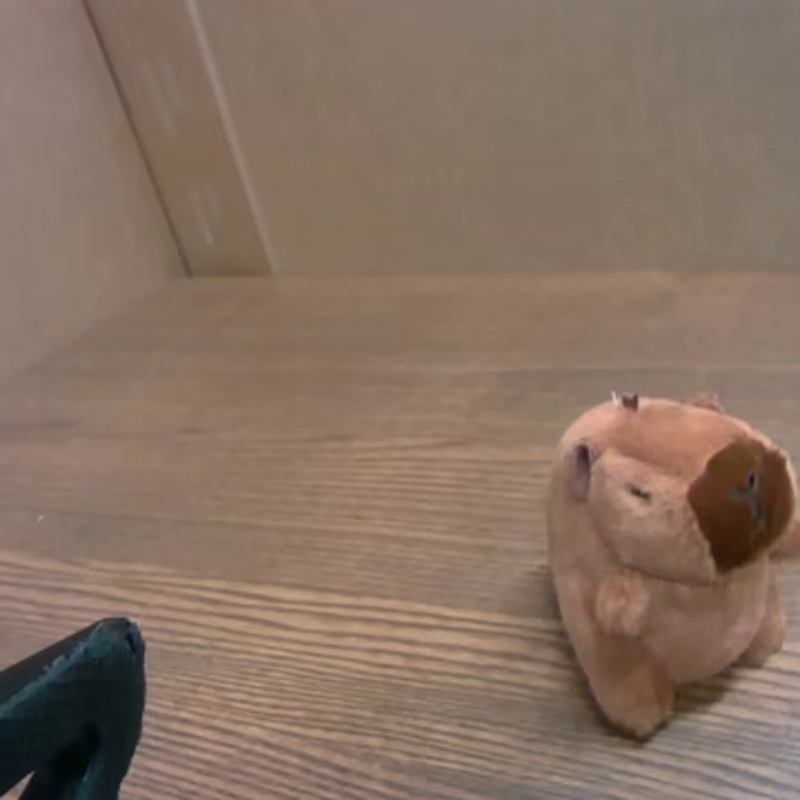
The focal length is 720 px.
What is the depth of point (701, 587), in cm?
22.4
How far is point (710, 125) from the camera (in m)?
0.527
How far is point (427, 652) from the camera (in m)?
0.296
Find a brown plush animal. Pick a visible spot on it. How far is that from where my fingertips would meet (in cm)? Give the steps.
Where the fingertips would meet: pixel (493, 657), depth ≈ 9.5 cm
Brown plush animal: pixel (672, 492), depth ≈ 21.2 cm
Forward = object depth - fingertip depth = 21.2 - 9.5 = 11.7 cm
Right of the fingertips ≈ 5.1 cm
Down from the fingertips ≈ -0.7 cm
Straight-line distance = sqrt(forward^2 + right^2 + down^2) = sqrt(11.7^2 + 5.1^2 + (-0.7)^2) = 12.8 cm
